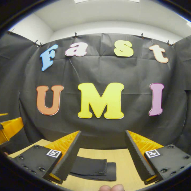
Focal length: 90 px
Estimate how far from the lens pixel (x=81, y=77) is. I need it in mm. Around 737 mm.
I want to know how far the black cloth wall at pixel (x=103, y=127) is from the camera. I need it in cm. Around 63.6 cm.
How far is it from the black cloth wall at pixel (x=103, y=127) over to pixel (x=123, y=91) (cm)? Around 37.2 cm.
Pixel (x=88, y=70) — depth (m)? Around 0.736 m.
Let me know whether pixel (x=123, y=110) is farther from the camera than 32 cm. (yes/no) Yes.
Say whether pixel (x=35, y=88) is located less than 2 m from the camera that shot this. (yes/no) Yes.
